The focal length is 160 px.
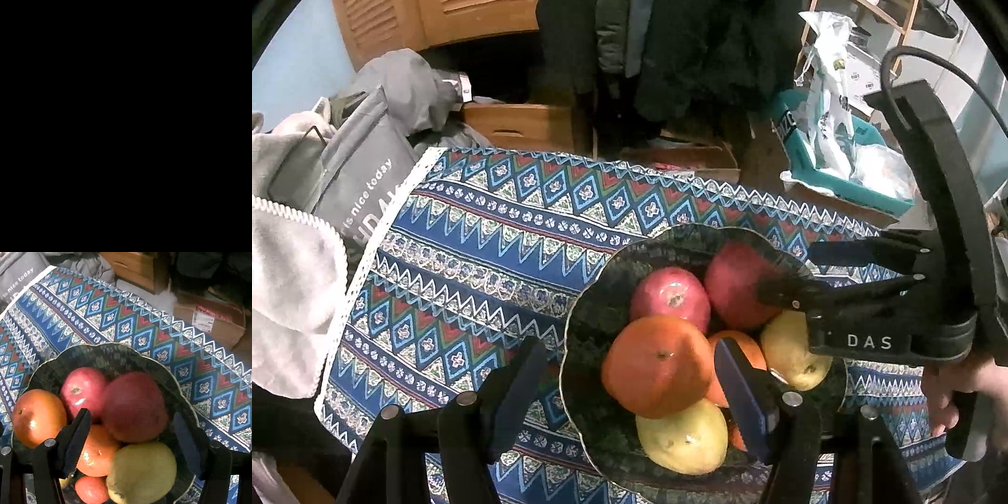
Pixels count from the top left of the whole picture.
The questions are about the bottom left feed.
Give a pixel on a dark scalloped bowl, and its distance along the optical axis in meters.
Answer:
[55, 365], 0.207 meters

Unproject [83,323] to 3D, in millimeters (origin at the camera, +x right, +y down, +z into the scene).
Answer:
(-74, -92, 256)

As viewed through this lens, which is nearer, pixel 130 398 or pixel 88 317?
pixel 130 398

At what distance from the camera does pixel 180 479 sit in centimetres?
13.4

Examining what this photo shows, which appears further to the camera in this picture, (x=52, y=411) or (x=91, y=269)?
(x=91, y=269)

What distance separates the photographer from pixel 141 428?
0.14 metres

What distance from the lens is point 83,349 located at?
0.20 m

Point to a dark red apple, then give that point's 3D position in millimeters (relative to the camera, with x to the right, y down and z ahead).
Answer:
(135, 406), at (9, 26, 144)

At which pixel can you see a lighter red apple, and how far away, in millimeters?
(83, 389), 170 millimeters

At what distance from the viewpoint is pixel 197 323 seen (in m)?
0.48

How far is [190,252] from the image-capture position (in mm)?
248

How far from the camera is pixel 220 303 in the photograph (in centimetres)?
47.9

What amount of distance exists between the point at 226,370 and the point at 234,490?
167 mm

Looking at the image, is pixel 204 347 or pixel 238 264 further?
pixel 238 264

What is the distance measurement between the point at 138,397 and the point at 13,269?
48.5 centimetres

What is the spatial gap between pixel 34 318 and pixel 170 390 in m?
0.31

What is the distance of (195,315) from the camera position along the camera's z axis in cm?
46.3

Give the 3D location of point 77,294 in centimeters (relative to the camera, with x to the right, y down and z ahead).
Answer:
(-9.6, -16.1, 27.2)

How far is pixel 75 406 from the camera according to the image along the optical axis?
0.560 ft

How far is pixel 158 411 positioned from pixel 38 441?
0.397 ft
